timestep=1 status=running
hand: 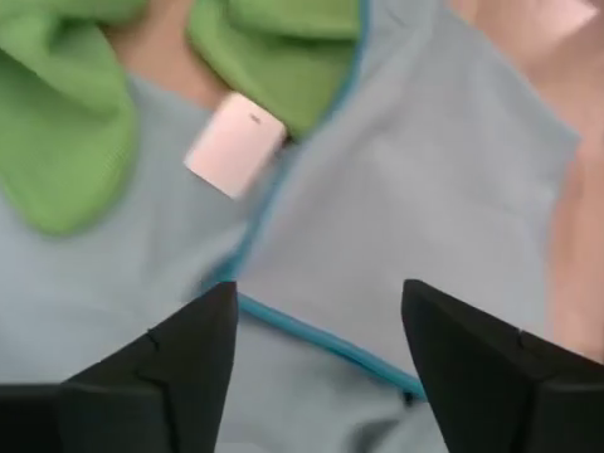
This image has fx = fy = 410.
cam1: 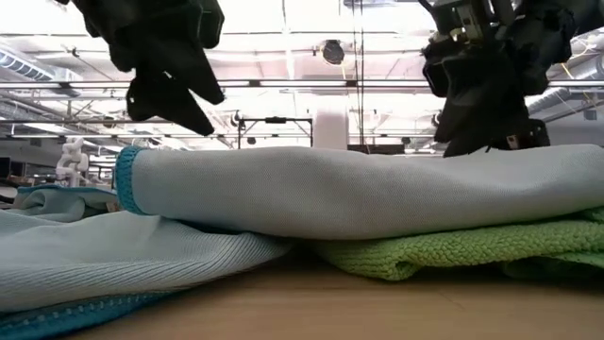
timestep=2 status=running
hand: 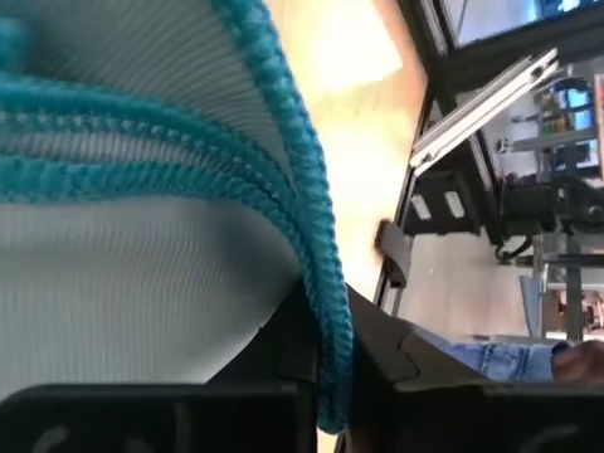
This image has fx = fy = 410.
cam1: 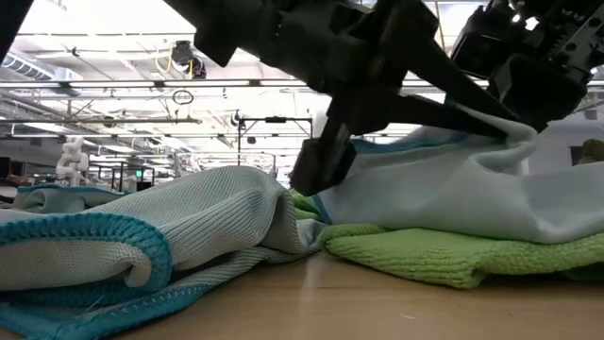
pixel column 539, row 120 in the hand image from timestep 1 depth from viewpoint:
26 centimeters
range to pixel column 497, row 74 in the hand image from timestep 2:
39 centimeters
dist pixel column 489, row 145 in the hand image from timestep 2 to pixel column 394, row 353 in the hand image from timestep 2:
54 centimeters
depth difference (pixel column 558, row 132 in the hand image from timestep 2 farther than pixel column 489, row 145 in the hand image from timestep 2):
370 centimeters
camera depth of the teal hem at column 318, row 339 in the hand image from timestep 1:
20 centimeters
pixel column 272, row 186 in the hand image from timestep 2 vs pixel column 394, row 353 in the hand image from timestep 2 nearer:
pixel column 394, row 353 in the hand image from timestep 2
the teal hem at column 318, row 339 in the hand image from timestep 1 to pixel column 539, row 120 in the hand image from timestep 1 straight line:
20 centimeters
